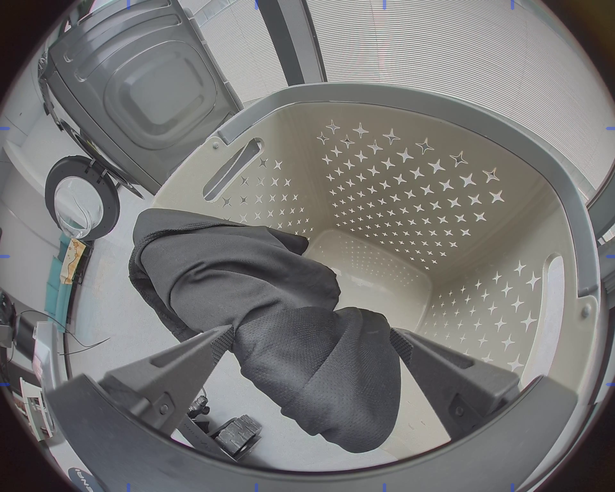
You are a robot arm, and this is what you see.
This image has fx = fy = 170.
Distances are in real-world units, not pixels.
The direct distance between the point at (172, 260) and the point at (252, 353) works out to 85 mm.
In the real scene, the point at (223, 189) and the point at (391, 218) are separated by 284 mm, point to point.
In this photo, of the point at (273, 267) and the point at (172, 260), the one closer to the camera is the point at (172, 260).
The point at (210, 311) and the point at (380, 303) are 363 mm apart.
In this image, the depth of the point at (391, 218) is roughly 290 mm.
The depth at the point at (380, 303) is 359 mm.
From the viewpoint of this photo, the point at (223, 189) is 205 mm away.
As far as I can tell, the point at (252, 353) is 86 mm from the camera.
